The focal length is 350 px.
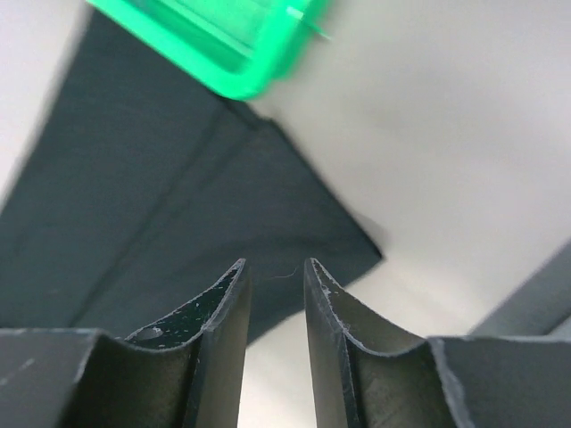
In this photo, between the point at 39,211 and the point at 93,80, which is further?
the point at 39,211

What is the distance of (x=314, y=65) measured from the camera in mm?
212

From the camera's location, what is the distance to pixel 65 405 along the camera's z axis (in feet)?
0.097

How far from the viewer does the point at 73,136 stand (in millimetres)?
299

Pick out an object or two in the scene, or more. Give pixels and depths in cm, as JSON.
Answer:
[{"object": "green crate", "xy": [227, 40], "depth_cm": 22.6}]

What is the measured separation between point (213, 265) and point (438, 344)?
24.9 centimetres

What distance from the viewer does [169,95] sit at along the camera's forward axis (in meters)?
0.253

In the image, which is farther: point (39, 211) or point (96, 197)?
point (39, 211)

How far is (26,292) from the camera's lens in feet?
1.223

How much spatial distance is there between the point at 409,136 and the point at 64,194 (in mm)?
301

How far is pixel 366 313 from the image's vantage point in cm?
8.9

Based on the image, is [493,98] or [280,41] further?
[493,98]

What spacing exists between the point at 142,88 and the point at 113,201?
100mm

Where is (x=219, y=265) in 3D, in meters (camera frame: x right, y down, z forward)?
(-0.050, 0.037, 0.268)

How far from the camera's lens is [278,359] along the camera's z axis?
0.890 feet

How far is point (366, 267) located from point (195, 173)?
0.139 meters

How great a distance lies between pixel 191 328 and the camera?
77 mm

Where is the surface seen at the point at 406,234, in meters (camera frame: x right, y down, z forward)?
(0.074, 0.010, 0.213)
